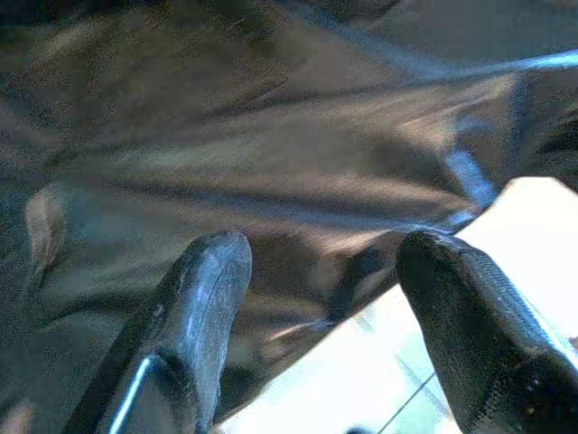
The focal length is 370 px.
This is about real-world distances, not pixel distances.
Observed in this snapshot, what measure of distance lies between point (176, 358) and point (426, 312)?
0.194ft

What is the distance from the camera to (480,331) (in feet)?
0.21

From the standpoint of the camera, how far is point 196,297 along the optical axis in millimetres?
67

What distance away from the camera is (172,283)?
0.229ft

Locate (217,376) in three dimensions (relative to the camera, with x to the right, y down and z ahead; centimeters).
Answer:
(-1.6, 3.4, 7.8)

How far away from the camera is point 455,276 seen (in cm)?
7.3

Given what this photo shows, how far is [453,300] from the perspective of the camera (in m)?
0.07

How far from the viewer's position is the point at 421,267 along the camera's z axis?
0.296ft

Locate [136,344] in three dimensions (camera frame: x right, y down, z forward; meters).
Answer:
(-0.025, 0.021, 0.059)

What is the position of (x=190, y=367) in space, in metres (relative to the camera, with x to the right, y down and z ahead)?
(-0.017, 0.025, 0.061)

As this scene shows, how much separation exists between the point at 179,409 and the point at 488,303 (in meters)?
0.06

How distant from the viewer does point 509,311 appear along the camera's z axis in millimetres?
61

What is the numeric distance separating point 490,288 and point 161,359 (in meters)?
0.06

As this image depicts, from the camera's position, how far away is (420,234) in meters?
0.09

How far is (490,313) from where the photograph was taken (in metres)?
0.06

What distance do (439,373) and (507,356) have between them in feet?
0.08
